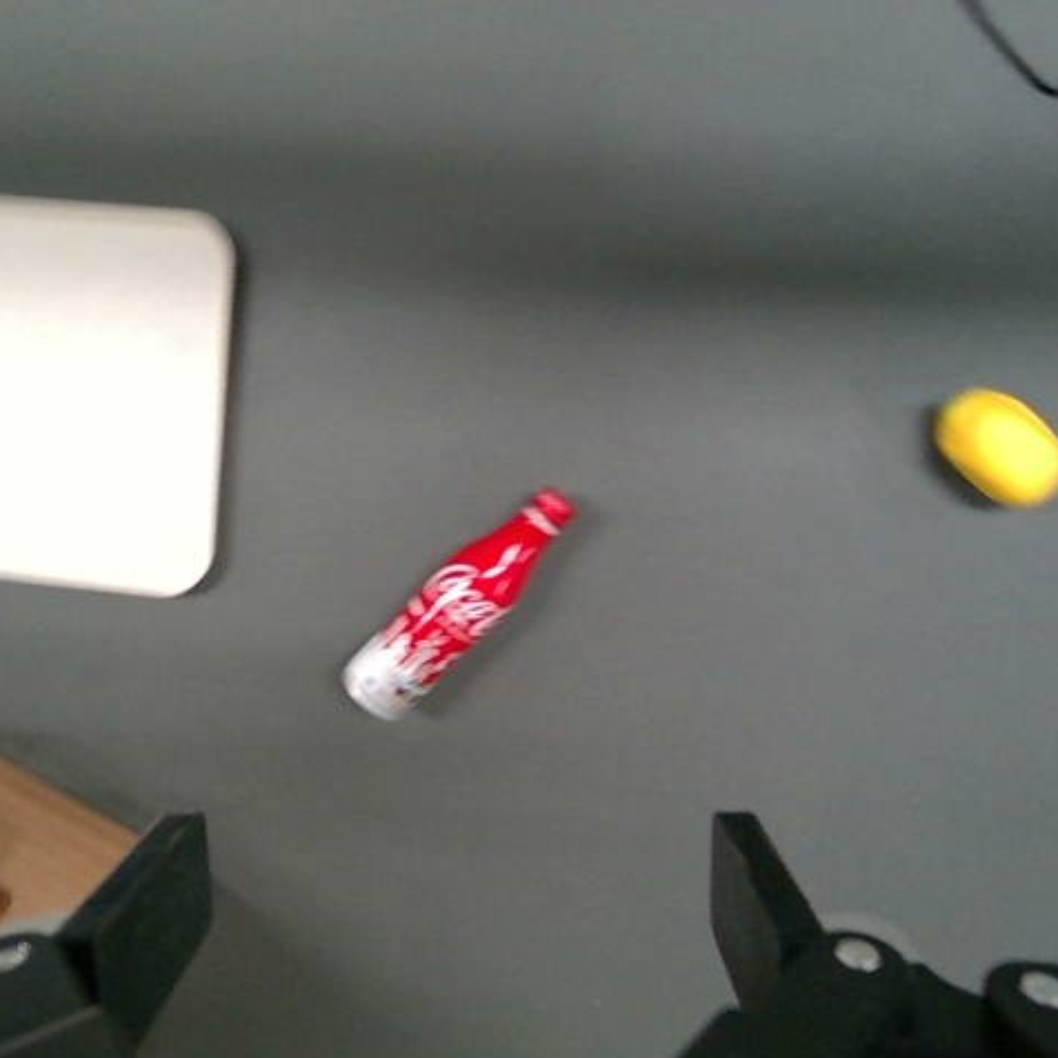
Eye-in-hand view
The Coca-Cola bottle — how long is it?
The object referred to as the Coca-Cola bottle is roughly 19.4 cm long.
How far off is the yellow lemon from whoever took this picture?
The estimated depth of the yellow lemon from the camera is 52.2 cm.
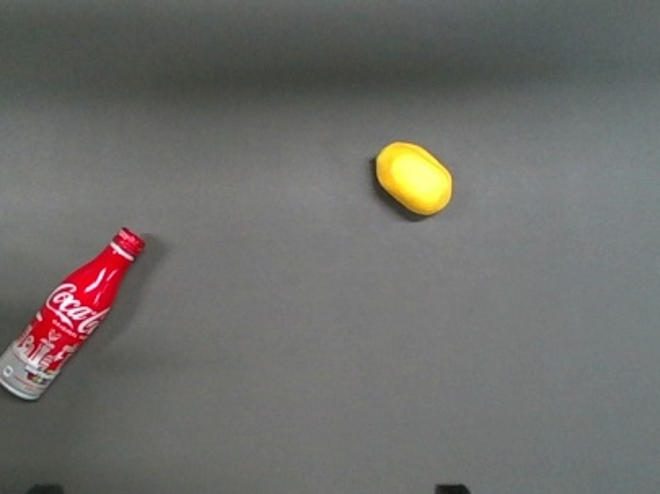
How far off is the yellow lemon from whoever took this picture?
The estimated depth of the yellow lemon from the camera is 60.0 cm.
